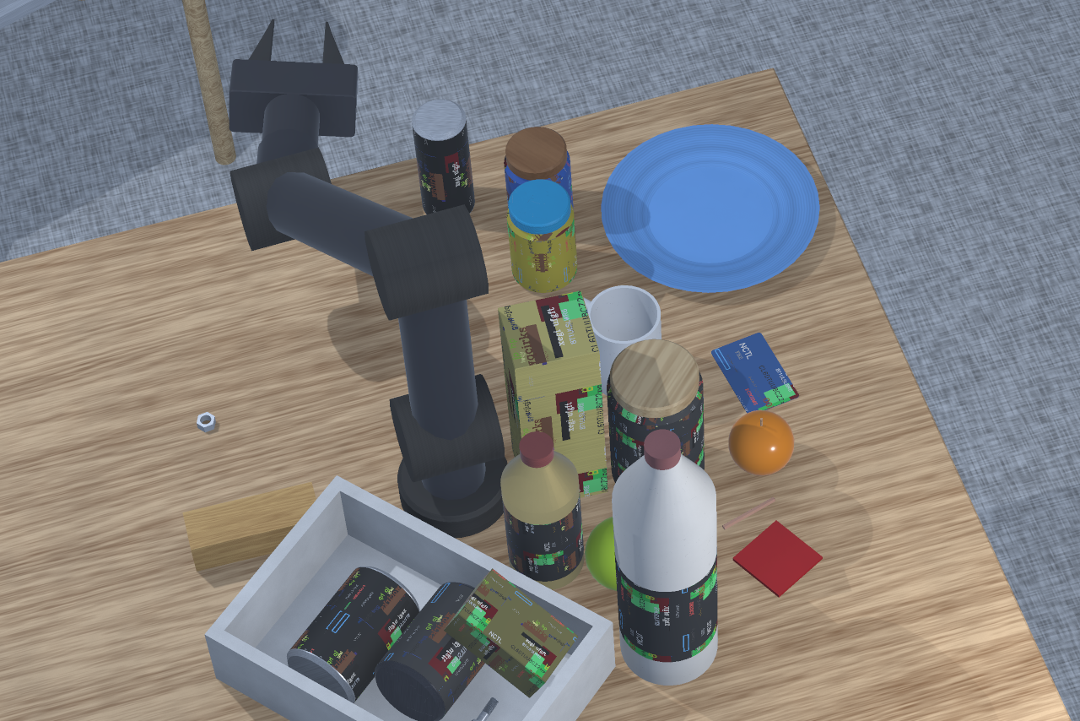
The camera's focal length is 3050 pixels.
[request] i need the depth for the jar located at (542, 235)
(1) 2.9 metres
(2) 1.4 metres
[reply] 1
[request] Guess how far the spot at pixel (675, 478) is from the lens.
(1) 11.6 metres
(2) 5.4 metres
(3) 2.5 metres
[reply] 3
[request] Which one is closer up, the spot at pixel (618, 98) or the card located at (754, 373)?
(1) the card located at (754, 373)
(2) the spot at pixel (618, 98)
[reply] 1
